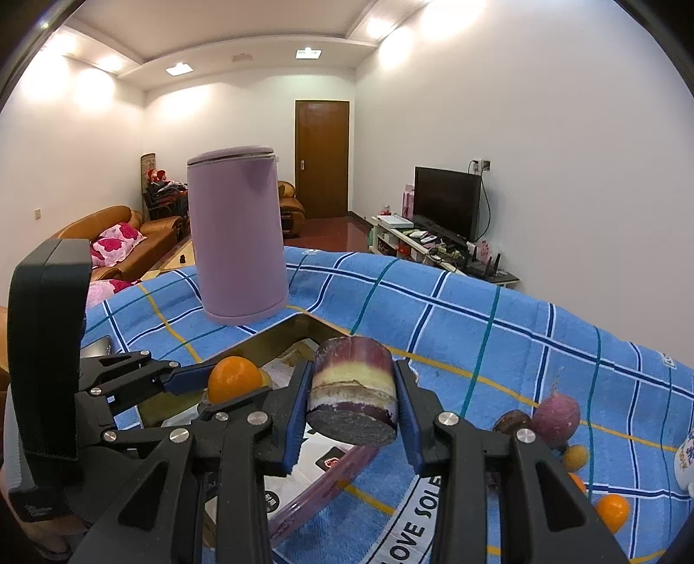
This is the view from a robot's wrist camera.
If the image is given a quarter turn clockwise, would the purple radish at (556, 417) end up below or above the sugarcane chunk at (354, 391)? below
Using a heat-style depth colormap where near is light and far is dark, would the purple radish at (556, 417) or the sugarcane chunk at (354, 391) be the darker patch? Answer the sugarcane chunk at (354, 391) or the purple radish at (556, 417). the purple radish
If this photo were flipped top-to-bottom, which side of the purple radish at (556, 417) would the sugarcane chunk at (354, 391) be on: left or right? left
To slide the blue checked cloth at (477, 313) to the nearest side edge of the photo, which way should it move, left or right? right
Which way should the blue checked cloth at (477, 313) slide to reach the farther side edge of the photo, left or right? left
